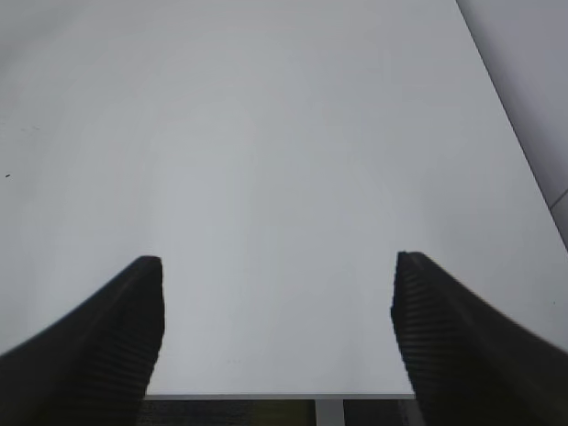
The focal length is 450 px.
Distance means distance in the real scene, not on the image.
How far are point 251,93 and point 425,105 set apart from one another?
19.8cm

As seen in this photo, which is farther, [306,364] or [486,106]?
[486,106]

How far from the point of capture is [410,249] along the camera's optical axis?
401 mm

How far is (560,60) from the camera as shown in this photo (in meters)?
0.482

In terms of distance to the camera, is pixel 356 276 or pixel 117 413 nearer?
pixel 117 413

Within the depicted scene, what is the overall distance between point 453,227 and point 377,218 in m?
0.071

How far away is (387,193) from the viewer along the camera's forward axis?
434 mm

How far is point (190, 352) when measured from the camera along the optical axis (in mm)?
336

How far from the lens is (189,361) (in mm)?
332

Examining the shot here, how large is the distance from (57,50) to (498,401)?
1.860 ft

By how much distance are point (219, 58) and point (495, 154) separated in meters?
0.327

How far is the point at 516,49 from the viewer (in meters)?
0.554

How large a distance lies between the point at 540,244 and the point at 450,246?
0.087 meters

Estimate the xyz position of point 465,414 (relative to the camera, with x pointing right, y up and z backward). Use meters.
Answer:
(0.033, -0.036, -0.083)

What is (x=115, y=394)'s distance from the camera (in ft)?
0.297

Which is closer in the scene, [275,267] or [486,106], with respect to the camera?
[275,267]

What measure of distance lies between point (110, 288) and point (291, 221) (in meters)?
0.311

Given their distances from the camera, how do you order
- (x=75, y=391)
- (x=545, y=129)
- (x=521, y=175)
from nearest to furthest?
1. (x=75, y=391)
2. (x=521, y=175)
3. (x=545, y=129)

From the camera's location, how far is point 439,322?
94 millimetres

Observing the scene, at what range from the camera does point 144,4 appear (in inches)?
22.55

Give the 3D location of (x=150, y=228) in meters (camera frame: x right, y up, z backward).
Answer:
(-0.115, -0.013, -0.390)

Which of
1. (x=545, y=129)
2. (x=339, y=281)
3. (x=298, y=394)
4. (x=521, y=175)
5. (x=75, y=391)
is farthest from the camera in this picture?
(x=545, y=129)

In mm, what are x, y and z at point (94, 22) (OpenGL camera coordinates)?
(-230, 232, -544)
